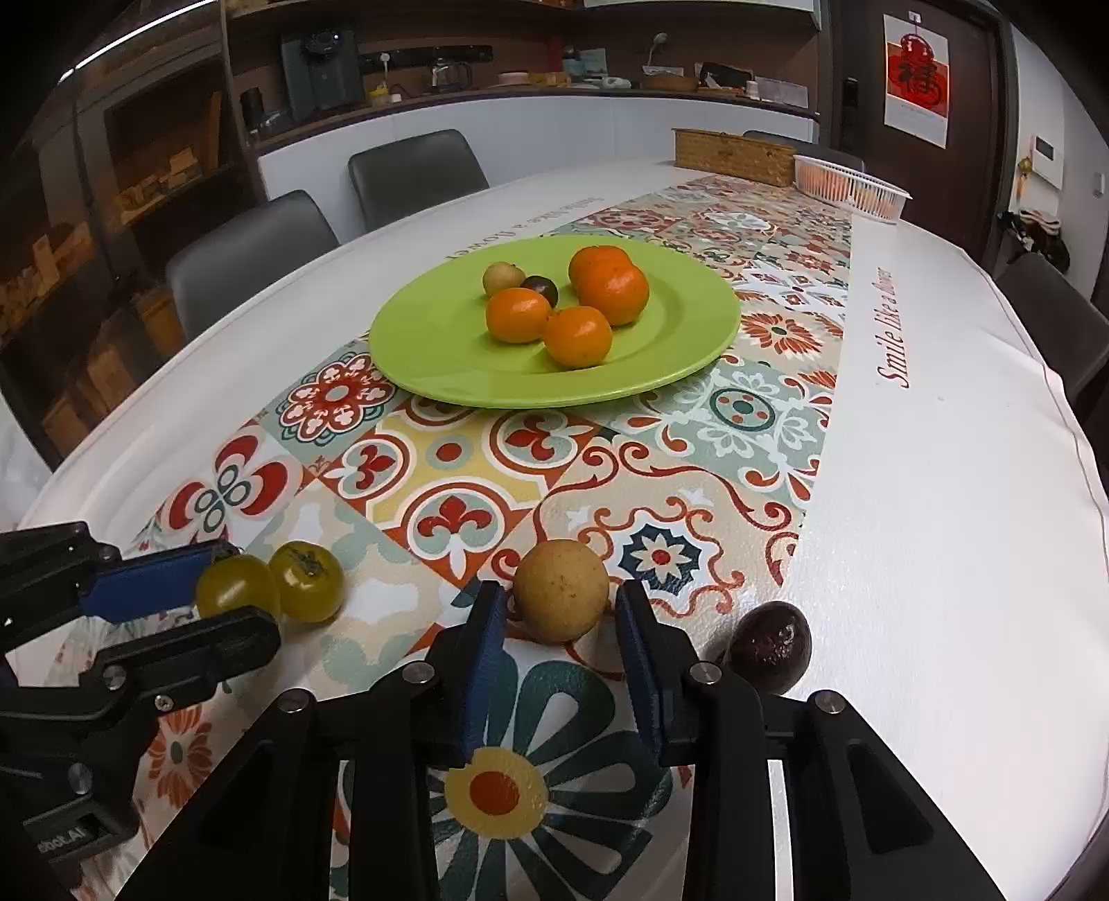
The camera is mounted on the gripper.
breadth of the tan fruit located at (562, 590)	3 centimeters
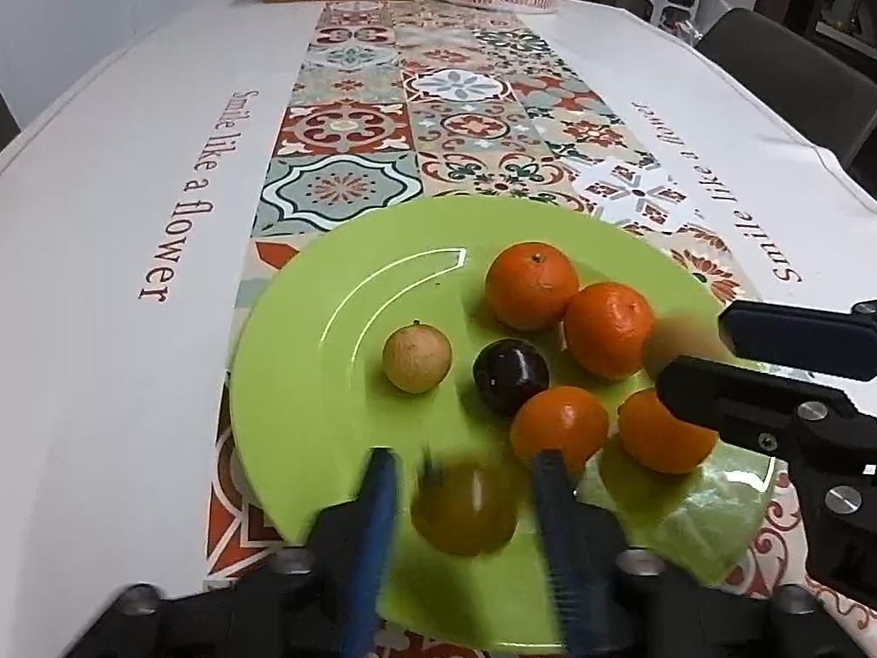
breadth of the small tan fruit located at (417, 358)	3 centimeters
